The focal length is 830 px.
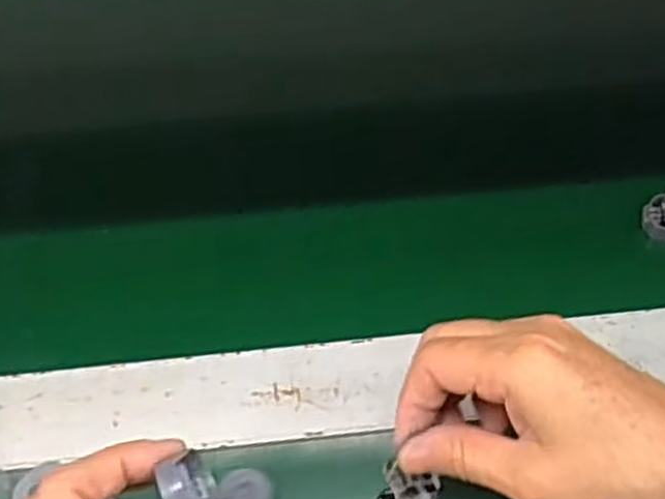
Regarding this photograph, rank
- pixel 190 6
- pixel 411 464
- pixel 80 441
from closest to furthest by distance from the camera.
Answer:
pixel 411 464, pixel 80 441, pixel 190 6

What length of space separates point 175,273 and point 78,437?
597 mm

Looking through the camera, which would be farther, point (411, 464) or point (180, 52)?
point (180, 52)

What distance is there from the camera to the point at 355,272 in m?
1.025

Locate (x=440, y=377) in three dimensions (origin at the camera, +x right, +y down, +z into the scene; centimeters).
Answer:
(4.2, 5.0, 31.9)

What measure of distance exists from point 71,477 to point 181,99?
2.535 ft

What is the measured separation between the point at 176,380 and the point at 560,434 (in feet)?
0.700

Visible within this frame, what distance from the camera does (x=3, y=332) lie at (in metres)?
0.929

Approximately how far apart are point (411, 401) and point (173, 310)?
2.359 feet

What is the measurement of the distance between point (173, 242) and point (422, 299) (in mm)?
306

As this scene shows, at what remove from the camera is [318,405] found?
0.415 m

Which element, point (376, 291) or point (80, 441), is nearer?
point (80, 441)

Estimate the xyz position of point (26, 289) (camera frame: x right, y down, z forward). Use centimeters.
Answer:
(-32.4, 4.3, 93.5)

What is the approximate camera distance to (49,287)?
0.943 metres

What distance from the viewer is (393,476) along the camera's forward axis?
334mm

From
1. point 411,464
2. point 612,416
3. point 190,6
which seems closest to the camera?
point 612,416

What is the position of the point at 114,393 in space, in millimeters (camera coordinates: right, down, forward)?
(-107, 72, 430)

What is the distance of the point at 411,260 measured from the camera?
3.290ft

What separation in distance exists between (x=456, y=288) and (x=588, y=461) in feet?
2.375

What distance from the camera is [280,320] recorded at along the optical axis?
3.401ft

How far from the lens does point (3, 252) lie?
917mm

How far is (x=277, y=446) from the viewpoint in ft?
1.337

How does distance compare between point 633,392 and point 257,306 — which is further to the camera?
point 257,306
